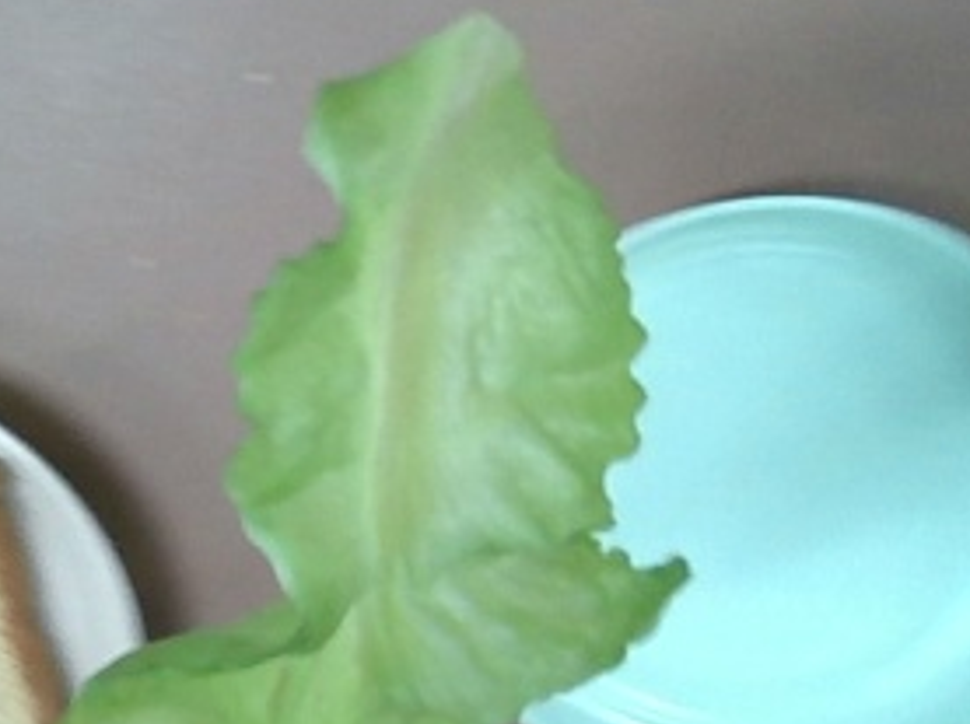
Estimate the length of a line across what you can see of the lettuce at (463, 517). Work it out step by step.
Actual size ~ 4.8 cm
Opposite edges: (251, 428), (664, 601)
Apparent size = sqrt((664 - 251)**2 + (601 - 428)**2) = 448 px
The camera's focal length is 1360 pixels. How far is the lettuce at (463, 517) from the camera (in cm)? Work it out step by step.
Depth = focal length * actual size / apparent size = 1360 * 4.8 / 448 = 14.6 cm
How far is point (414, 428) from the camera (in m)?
0.143
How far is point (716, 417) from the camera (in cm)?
41.6
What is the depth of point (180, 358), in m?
0.439
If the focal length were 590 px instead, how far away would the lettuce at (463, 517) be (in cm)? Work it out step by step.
Depth = focal length * actual size / apparent size = 590 * 4.8 / 448 = 6.3 cm
